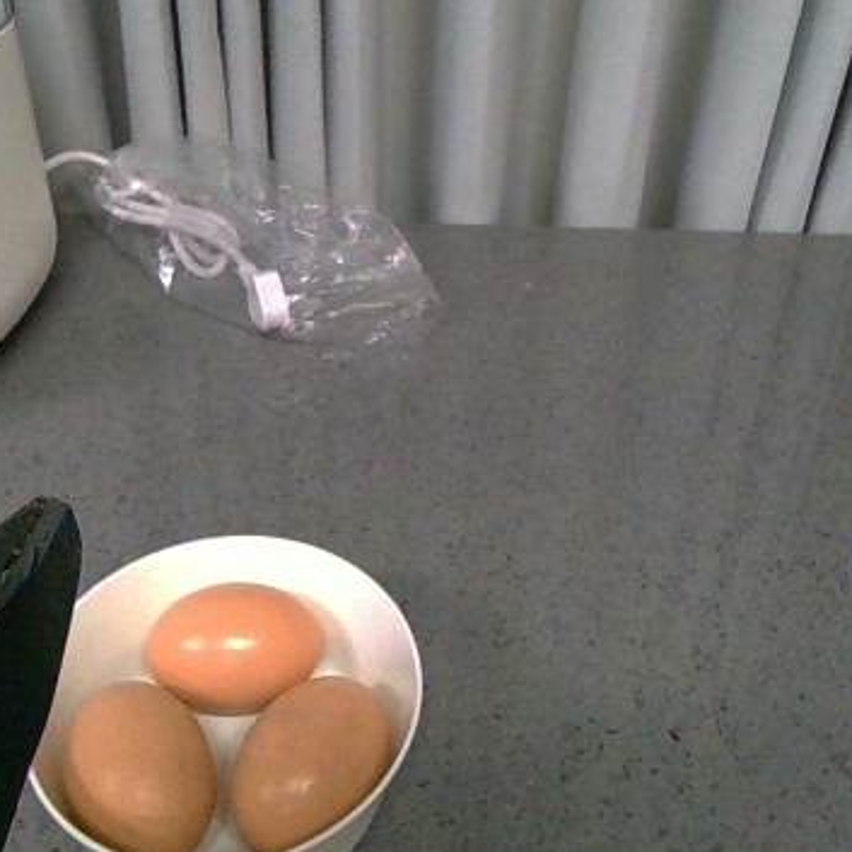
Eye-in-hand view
### How far do the fingertips need to slide left or right to match up with the round white bowl at (x=368, y=640)? Answer in a sentence.
Taken left-right from the claw, the round white bowl at (x=368, y=640) is located 0.010 m to the left.

### Would the gripper still be short of the round white bowl at (x=368, y=640) after advancing 0.09 m in the direction it points? Return a boolean.
True

### Find how much the round white bowl at (x=368, y=640) is above or below the end effector axis, per the wrist camera. Answer in a sentence.
To bring the jaws onto the round white bowl at (x=368, y=640) vertically in the wrist view, the gripper should travel 0.184 m down.

